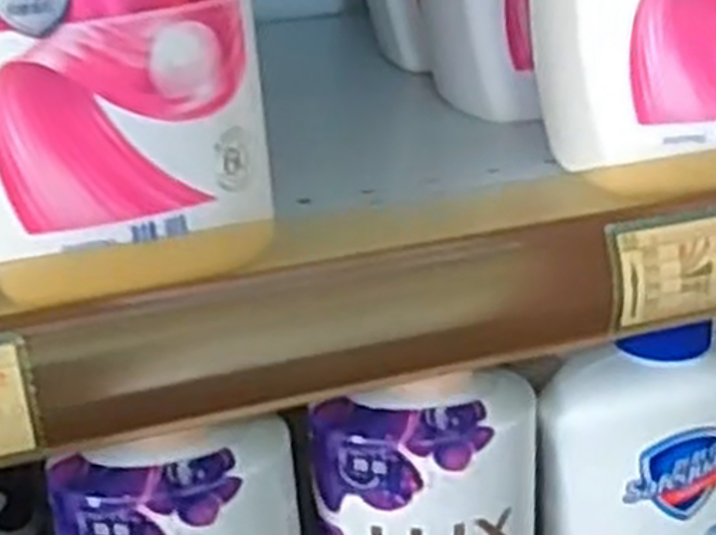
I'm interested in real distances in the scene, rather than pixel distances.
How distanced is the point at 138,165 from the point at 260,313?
0.061 m

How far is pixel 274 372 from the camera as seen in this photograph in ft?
1.052

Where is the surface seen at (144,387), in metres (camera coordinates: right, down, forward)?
(-0.059, 0.033, 0.303)

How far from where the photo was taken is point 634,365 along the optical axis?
411mm

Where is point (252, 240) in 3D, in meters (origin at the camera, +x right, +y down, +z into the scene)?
(-0.031, -0.008, 0.325)

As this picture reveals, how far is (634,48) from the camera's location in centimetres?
32.9

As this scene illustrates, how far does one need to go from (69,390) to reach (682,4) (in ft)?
0.674

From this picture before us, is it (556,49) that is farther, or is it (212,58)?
(556,49)

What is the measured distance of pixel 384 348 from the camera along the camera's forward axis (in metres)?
0.330

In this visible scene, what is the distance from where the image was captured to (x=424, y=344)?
1.090 ft

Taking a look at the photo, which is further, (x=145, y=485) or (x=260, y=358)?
(x=145, y=485)

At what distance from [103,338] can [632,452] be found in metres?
0.211

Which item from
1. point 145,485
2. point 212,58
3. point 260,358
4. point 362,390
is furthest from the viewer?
point 362,390

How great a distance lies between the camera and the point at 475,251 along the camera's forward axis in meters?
0.339

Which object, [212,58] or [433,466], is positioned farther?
[433,466]

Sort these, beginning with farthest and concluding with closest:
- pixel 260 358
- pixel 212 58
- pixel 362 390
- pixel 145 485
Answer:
pixel 362 390
pixel 145 485
pixel 260 358
pixel 212 58

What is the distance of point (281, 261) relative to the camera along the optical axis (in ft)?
1.074

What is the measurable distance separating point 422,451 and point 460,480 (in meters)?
0.020

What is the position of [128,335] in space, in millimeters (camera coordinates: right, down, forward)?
(-63, 19, 302)

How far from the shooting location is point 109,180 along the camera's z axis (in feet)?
0.925

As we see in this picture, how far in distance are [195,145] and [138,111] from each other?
1.8cm

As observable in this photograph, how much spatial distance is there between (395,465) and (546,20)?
0.156 metres

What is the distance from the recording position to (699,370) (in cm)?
41.2
